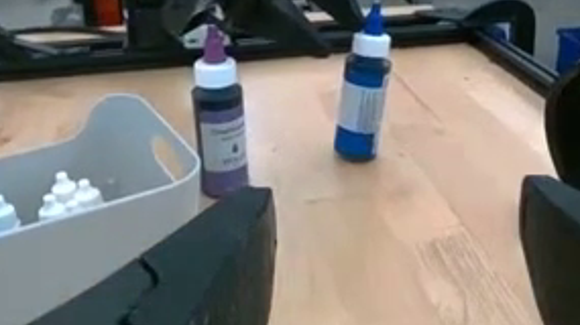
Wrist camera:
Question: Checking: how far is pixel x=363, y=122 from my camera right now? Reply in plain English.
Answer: Maybe 498 mm.

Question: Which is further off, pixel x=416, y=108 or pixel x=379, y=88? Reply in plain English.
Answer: Pixel x=416, y=108 is the more distant one.

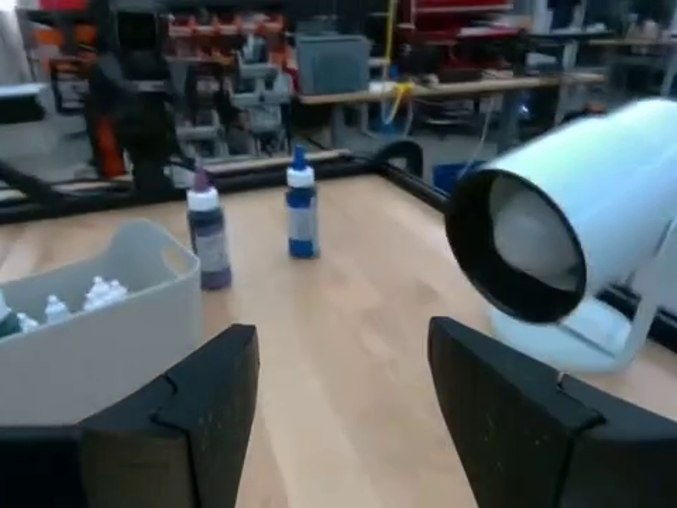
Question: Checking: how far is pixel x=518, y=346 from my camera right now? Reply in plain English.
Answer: Maybe 343 mm.

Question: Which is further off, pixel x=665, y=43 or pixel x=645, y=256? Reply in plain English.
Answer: Pixel x=665, y=43 is the more distant one.

